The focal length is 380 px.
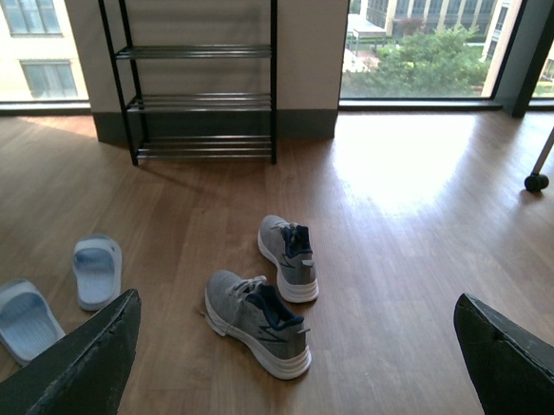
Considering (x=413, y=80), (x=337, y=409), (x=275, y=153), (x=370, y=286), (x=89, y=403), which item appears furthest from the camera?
(x=413, y=80)

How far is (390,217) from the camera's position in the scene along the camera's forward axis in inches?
41.77

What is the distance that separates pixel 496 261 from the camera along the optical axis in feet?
2.967

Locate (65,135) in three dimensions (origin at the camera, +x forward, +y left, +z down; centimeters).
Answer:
(161.3, 91.7, -31.3)

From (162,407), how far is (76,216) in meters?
0.682

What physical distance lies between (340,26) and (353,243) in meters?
0.826

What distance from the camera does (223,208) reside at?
3.607 feet

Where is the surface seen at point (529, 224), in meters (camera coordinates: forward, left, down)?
(1.037, -0.687, 0.047)

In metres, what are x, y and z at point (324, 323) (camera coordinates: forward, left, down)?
(0.742, -0.093, 0.229)

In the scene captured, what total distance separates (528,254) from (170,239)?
35.08 inches

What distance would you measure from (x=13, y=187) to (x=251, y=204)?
79.0 cm

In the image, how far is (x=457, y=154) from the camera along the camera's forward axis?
143.0 centimetres

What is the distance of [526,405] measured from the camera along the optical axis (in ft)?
0.247

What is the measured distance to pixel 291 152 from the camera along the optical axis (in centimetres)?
145.3

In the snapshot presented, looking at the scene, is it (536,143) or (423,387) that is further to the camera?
(536,143)

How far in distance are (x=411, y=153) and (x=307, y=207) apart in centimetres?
57.4

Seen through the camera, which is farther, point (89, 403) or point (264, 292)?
point (264, 292)

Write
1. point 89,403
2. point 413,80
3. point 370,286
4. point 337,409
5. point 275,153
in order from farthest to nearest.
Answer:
point 413,80 → point 275,153 → point 370,286 → point 337,409 → point 89,403

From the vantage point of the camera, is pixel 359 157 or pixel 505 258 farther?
pixel 359 157

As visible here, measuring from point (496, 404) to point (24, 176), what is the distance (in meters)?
1.511

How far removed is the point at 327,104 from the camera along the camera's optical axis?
1498mm

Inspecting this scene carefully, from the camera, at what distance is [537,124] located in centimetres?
170.5

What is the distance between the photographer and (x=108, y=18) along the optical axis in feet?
4.108
